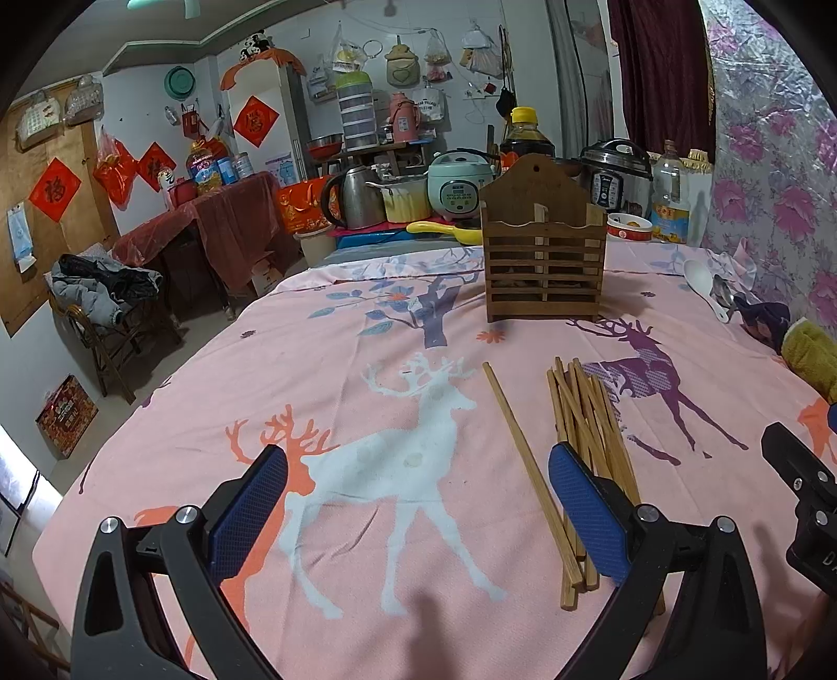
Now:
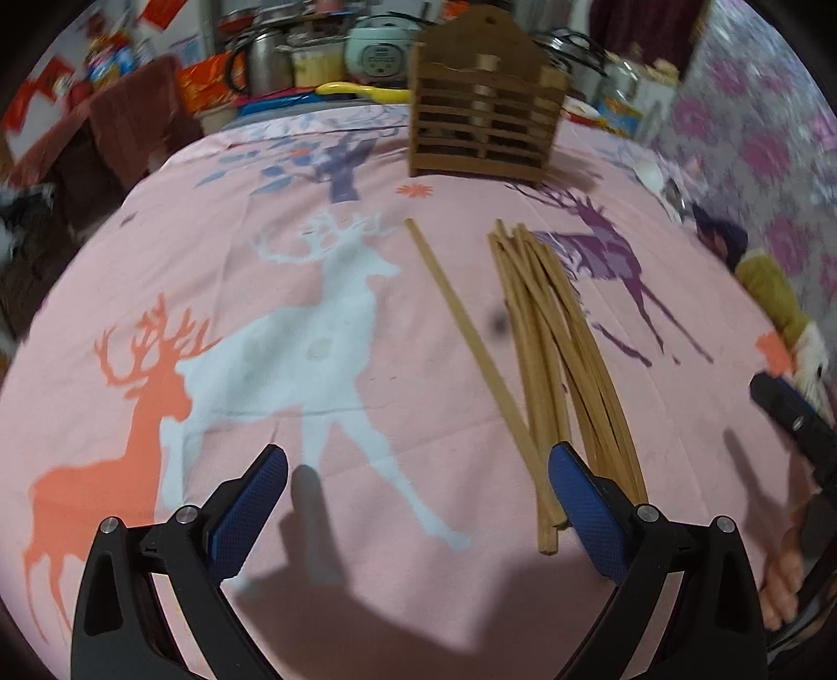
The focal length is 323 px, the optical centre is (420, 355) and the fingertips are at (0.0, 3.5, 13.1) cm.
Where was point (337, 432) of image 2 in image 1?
[420, 515]
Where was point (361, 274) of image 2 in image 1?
[447, 408]
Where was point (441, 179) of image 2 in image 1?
[513, 323]
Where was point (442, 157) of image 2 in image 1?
[513, 304]
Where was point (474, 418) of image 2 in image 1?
[521, 511]
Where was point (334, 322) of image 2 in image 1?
[425, 442]
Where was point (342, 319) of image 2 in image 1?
[431, 440]
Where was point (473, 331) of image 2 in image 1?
[528, 450]
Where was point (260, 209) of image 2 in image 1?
[368, 348]
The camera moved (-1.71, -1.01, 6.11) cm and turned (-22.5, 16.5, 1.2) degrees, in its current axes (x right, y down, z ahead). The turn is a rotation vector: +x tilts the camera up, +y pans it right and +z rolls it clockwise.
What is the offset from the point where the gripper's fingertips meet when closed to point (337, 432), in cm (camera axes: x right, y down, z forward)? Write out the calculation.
In image 1: (420, 515)
Lens distortion: too large to triangulate
Depth ≈ 12.9 cm
Right of the camera ≈ -3.5 cm
Down from the camera ≈ 3.2 cm
Offset = (right, down, depth) - fingertips = (-3.5, 3.2, 12.9) - (0.0, 3.5, 13.1) = (-3.5, -0.3, -0.2) cm
If I closed now, would that point be between the fingertips? maybe
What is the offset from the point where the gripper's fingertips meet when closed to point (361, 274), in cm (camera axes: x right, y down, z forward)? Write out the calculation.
In image 1: (447, 408)
Lens distortion: too large to triangulate
Depth ≈ 18.4 cm
Right of the camera ≈ -3.5 cm
Down from the camera ≈ -4.8 cm
Offset = (right, down, depth) - fingertips = (-3.5, -4.8, 18.4) - (0.0, 3.5, 13.1) = (-3.5, -8.3, 5.3) cm
If I closed now, would that point be between the fingertips? no
